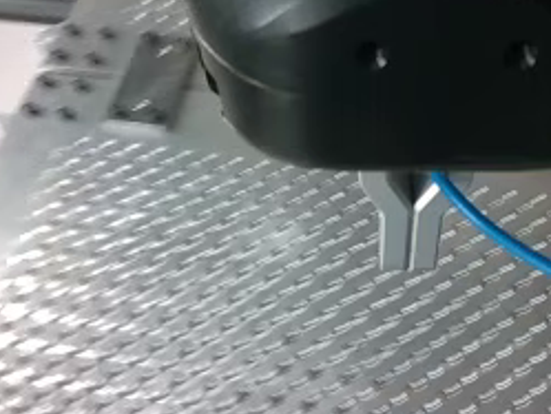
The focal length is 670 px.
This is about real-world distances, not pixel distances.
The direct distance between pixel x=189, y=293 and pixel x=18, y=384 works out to 0.112m.
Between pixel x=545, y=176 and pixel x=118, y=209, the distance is 0.304m.
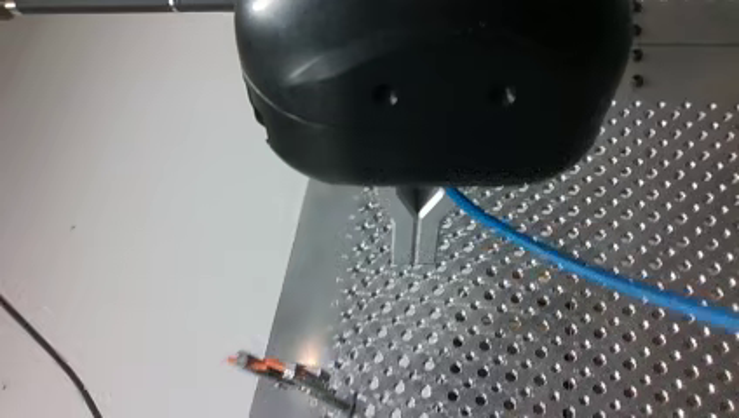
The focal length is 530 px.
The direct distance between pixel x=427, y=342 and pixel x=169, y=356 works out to 0.216m.
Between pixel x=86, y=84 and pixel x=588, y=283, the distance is 0.591m.
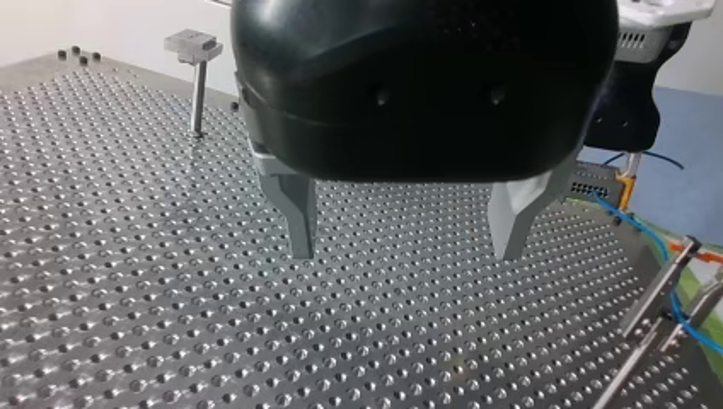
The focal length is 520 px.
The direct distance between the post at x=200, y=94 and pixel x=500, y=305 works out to 0.381m.
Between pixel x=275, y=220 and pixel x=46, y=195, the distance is 0.185m.
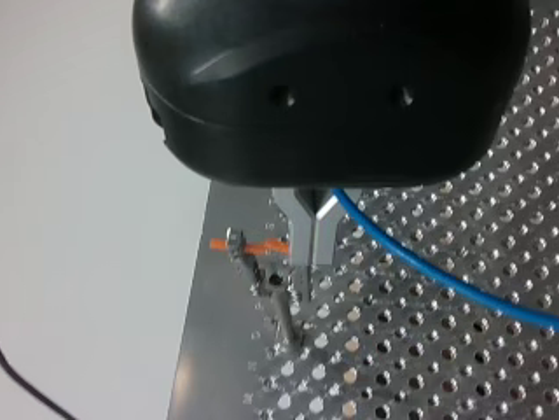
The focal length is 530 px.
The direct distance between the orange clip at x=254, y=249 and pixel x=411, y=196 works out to 0.208m.
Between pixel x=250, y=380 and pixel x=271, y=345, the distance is 0.026m.
